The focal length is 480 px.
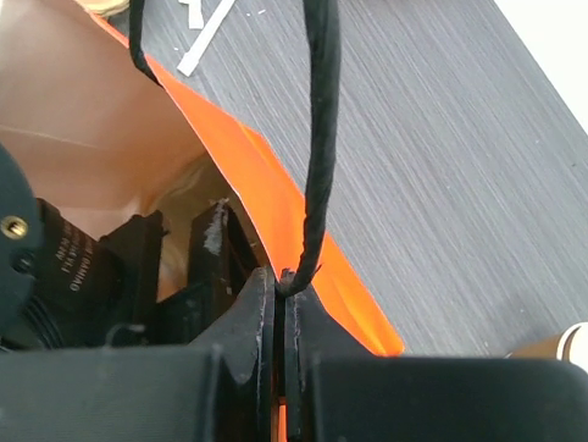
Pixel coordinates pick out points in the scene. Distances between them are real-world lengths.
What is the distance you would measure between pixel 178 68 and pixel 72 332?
14.74 inches

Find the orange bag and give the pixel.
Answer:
(266, 191)

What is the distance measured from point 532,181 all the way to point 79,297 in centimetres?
55.9

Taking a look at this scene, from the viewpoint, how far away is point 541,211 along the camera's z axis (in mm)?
570

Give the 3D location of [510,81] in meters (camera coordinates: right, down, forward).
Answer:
(0.291, -0.188, 0.641)

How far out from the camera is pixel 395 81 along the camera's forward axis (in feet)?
1.89

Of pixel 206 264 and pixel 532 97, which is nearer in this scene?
pixel 206 264

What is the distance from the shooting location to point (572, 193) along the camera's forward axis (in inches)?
23.53

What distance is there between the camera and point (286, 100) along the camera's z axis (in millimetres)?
517

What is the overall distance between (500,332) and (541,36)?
1.403 feet

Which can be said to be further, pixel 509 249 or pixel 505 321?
pixel 509 249

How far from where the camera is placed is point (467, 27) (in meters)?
0.66

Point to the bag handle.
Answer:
[319, 117]

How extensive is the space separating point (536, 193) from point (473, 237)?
121 mm

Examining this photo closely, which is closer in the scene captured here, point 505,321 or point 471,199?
point 505,321

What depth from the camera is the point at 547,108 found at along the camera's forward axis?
25.33 inches

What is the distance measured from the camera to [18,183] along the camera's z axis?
103 millimetres

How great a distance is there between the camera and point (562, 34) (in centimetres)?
63.4

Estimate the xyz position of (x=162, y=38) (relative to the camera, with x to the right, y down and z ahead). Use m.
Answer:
(-0.137, -0.191, 0.499)
